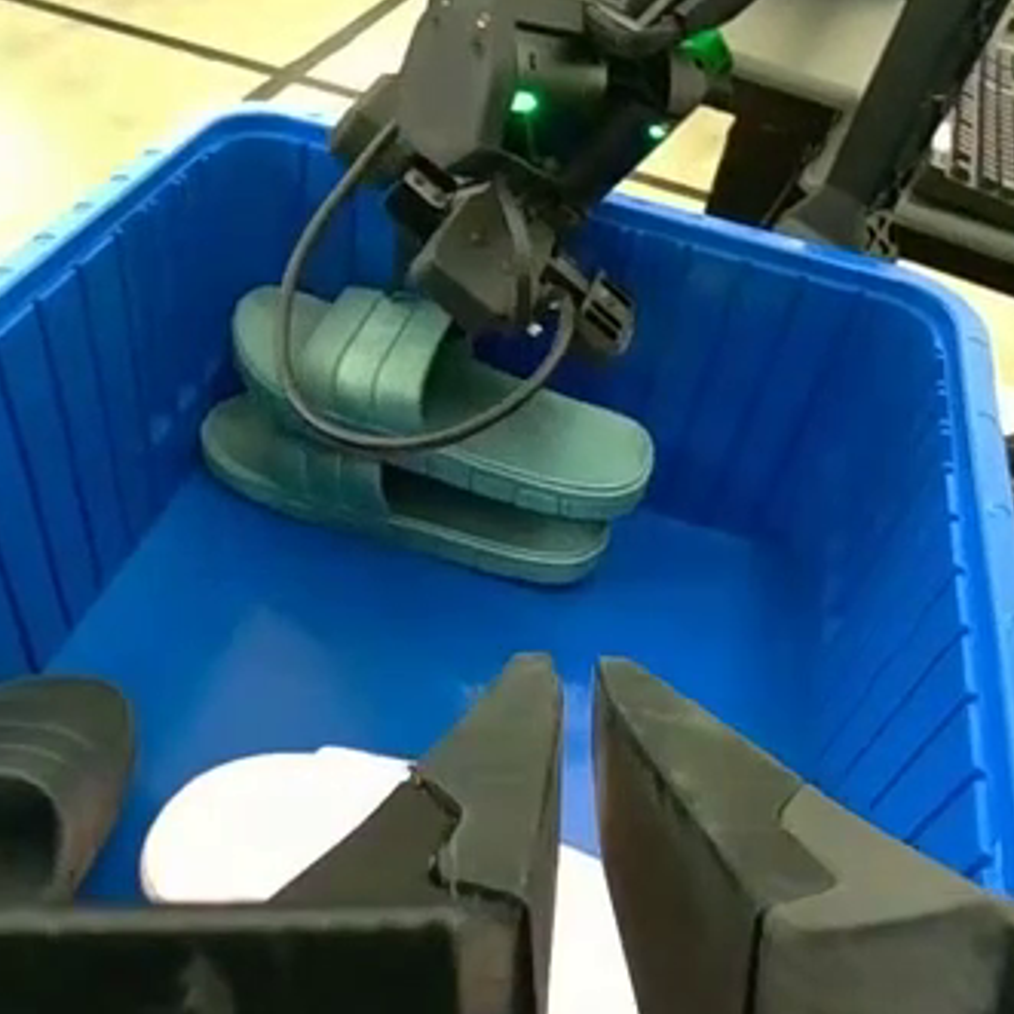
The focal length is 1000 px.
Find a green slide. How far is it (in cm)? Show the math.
Pixel: (338, 488)
Edges: (204, 432), (590, 570)
Span in the image = √((590 − 204)² + (570 − 432)²) = 410 px
Real span ≈ 24.5 cm
Depth = focal length × real span ÷ span in the image = 1000 × 24.5 ÷ 410 = 59.8 cm
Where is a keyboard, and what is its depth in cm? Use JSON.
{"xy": [991, 176], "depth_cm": 89.0}
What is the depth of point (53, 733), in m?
0.388
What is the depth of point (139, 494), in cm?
55.1
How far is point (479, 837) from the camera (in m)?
0.065
